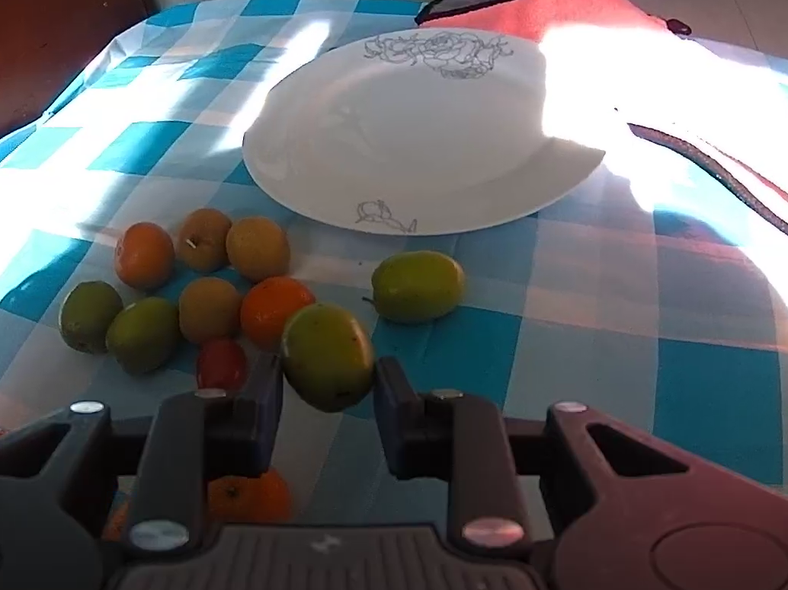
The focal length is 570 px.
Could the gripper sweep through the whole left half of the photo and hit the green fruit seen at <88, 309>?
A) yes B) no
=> A
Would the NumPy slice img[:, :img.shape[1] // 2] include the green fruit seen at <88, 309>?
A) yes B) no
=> A
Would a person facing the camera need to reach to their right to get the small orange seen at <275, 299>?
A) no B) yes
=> B
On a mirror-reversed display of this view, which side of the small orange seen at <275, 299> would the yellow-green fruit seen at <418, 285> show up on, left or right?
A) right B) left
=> B
